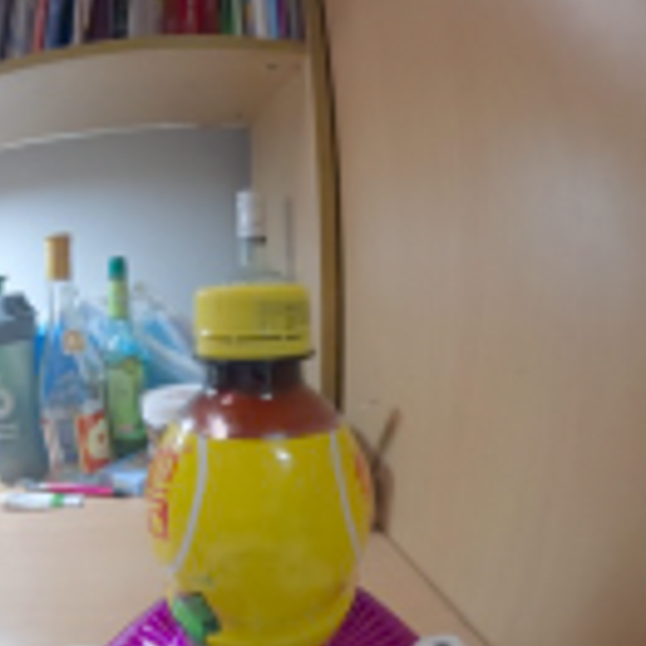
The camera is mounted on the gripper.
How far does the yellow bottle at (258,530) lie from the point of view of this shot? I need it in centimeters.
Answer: roughly 7.5 cm
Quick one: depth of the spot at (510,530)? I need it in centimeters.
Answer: roughly 20.5 cm
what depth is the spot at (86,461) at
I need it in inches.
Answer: roughly 15.6 in
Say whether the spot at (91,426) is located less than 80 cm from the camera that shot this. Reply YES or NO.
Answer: YES
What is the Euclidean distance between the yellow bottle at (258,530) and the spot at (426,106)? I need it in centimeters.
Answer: roughly 27.9 cm
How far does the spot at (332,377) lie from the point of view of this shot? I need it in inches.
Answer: roughly 16.3 in
